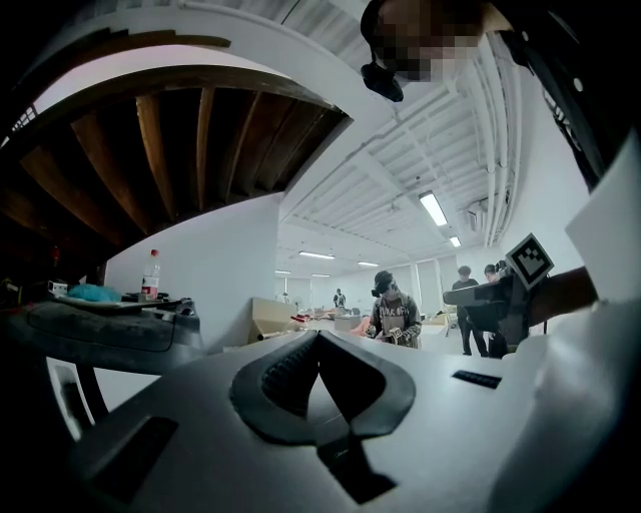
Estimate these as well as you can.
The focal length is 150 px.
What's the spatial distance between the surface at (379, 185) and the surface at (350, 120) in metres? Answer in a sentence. It comes to 1.20 metres.
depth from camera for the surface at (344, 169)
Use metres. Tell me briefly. Estimated at 1.69 metres.
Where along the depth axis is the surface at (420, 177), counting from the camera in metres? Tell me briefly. Looks like 1.69 metres.
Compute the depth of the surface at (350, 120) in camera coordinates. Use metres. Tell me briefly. 0.93 metres, roughly.
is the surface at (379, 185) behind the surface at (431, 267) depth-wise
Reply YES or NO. NO.
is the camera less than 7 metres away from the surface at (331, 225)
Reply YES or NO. YES.
